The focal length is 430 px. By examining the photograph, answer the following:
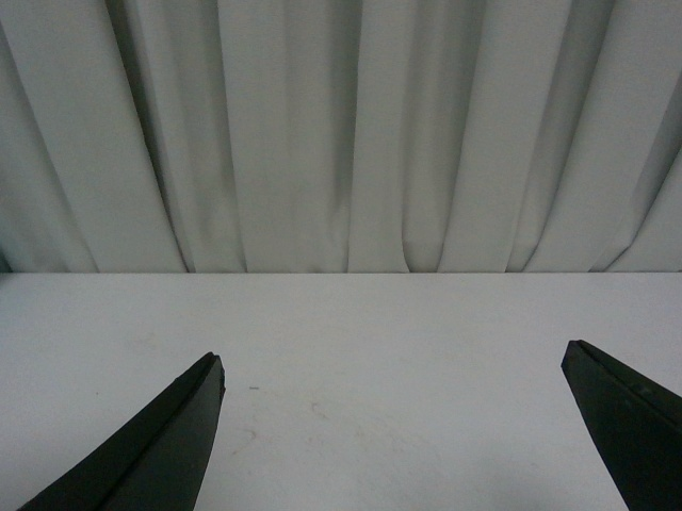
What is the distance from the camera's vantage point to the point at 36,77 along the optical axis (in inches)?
17.59

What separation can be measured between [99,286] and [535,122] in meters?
0.598

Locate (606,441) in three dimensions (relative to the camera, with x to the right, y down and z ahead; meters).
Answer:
(0.055, 0.037, 0.087)

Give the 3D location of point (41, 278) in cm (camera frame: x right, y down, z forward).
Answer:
(-43.9, 2.6, 61.5)

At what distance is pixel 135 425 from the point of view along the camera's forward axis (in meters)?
0.075

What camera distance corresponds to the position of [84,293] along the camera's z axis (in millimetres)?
582

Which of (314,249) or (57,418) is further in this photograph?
(314,249)

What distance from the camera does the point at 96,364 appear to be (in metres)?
0.469

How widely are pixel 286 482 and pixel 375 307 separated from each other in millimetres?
256

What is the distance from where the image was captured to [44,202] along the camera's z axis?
0.556 m

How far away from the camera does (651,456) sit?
0.246 ft

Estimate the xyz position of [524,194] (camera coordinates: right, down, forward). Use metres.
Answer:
(0.226, -0.082, 0.522)

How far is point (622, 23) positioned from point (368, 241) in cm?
35.0

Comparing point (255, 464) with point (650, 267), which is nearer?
point (255, 464)

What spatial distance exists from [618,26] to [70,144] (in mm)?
596

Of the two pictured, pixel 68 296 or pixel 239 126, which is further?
pixel 68 296

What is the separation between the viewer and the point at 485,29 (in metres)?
0.404

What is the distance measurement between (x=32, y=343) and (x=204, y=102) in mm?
349

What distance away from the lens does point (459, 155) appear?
48.9 centimetres

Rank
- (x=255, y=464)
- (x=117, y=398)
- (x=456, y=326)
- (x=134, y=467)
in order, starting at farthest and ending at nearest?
(x=456, y=326), (x=117, y=398), (x=255, y=464), (x=134, y=467)

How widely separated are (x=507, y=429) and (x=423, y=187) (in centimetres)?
28.6

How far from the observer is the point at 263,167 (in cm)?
50.4

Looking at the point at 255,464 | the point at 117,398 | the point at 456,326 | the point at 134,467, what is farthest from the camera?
the point at 456,326
